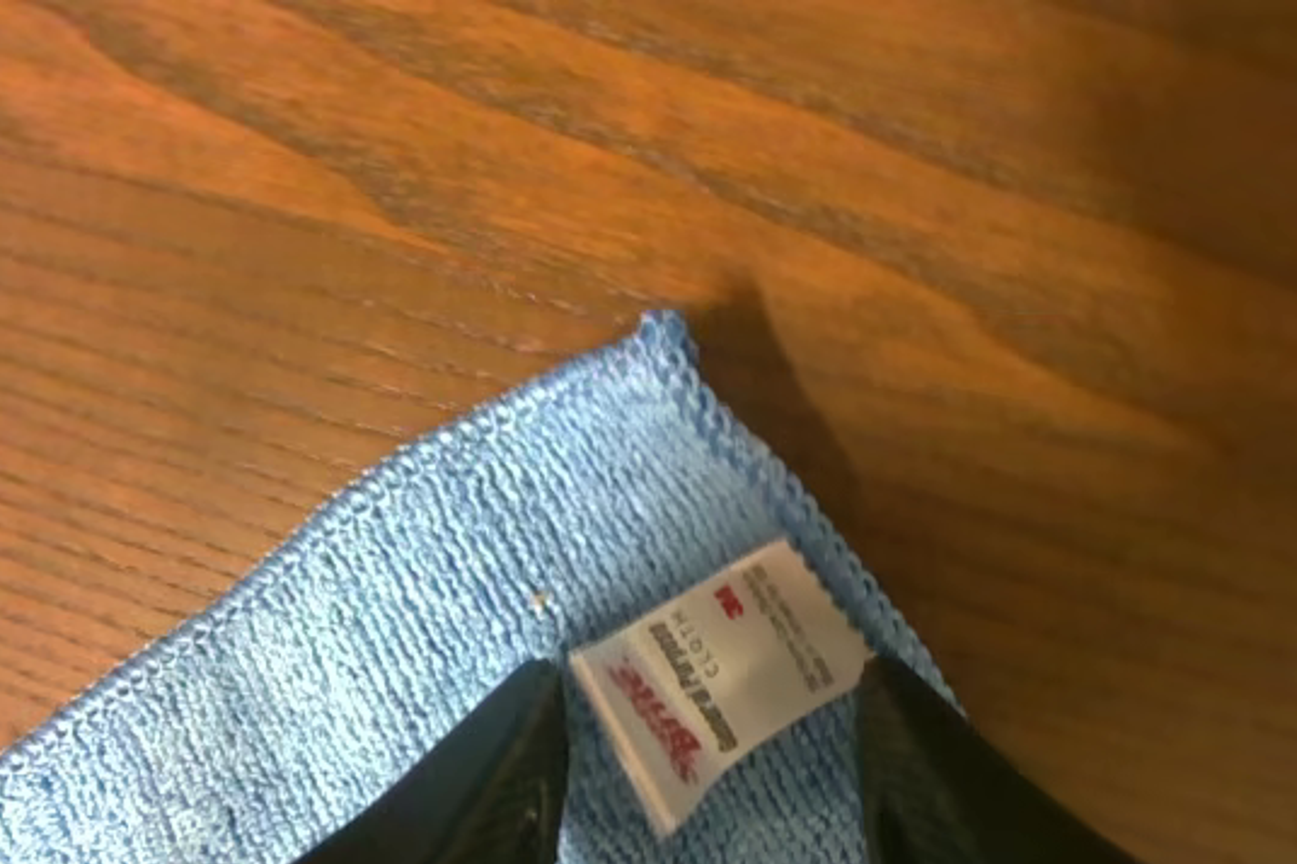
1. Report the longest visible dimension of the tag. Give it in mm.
I'd put the tag at 28 mm.
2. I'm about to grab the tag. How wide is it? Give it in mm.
My estimate is 18 mm.
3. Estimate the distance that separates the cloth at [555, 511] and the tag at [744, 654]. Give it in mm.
Somewhere around 28 mm.
